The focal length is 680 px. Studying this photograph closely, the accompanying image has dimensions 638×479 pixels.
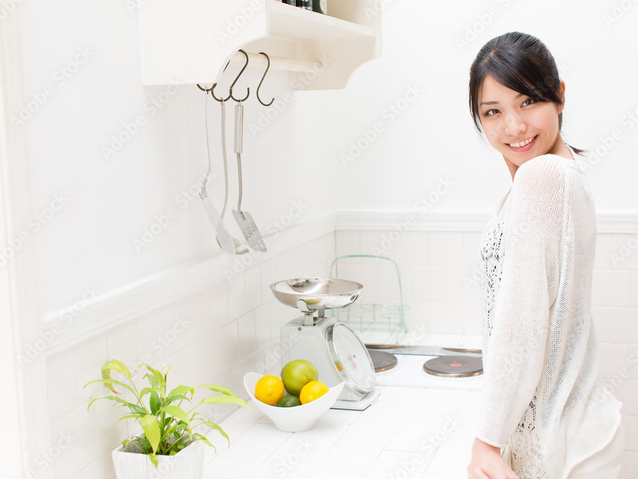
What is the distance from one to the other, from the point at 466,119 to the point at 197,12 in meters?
1.21

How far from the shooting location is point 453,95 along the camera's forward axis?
2283 mm

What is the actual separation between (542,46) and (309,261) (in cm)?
122

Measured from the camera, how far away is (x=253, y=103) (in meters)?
1.83

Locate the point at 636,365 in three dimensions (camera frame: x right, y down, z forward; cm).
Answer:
(102, 40, 216)

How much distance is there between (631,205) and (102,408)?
171cm

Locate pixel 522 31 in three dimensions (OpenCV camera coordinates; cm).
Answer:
(66, -67, 218)

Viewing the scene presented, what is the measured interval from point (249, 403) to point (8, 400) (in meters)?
0.81

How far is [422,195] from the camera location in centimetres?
237

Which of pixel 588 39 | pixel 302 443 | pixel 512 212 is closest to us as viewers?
pixel 512 212

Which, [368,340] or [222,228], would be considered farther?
[368,340]

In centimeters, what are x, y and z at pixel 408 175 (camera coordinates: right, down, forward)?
(32, -22, 237)

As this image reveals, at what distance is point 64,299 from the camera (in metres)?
1.15

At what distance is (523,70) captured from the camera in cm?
115

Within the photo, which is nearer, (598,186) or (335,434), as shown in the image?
(335,434)

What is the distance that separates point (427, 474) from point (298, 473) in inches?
10.0

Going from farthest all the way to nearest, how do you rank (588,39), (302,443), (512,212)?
(588,39), (302,443), (512,212)

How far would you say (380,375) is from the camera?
1.96 m

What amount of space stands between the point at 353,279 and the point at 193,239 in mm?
1026

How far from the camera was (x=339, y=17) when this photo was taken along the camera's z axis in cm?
191

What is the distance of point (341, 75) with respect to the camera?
1939 millimetres

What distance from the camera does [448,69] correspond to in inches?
89.6
